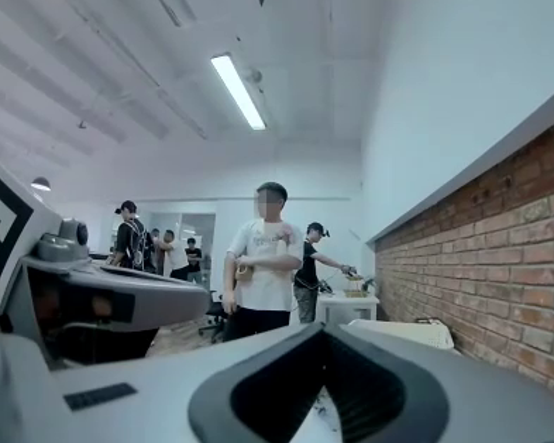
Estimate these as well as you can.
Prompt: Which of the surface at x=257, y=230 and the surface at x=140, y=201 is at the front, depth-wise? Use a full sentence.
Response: Of the surface at x=257, y=230 and the surface at x=140, y=201, the one in front from the camera's view is the surface at x=257, y=230.

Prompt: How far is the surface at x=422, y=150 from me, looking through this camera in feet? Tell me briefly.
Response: The depth of the surface at x=422, y=150 is 2.7 ft.

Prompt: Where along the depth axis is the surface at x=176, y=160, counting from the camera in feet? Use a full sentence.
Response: The z-distance from the camera to the surface at x=176, y=160 is 13.8 ft.

